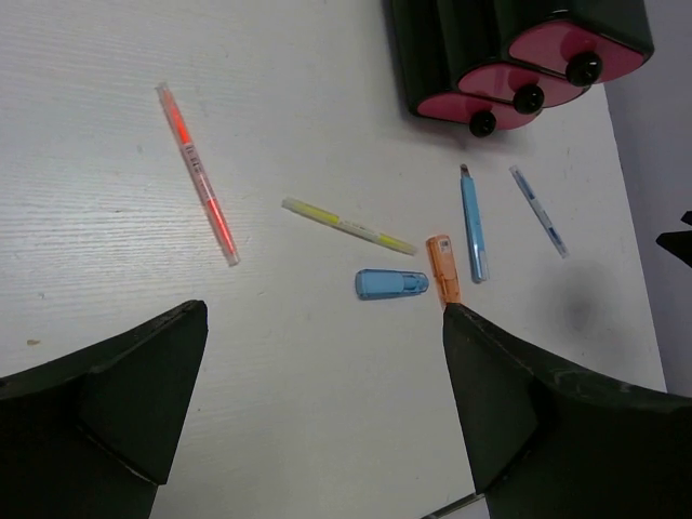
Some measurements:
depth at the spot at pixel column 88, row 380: 8.0 cm
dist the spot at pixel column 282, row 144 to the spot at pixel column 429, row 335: 24.1 cm
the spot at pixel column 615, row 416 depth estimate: 5.6 cm
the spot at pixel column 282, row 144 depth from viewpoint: 38.6 cm
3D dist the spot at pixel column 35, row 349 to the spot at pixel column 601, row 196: 76.7 cm
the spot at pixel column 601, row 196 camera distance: 68.4 cm
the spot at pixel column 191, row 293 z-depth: 32.4 cm
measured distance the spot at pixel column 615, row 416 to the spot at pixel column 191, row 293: 30.6 cm
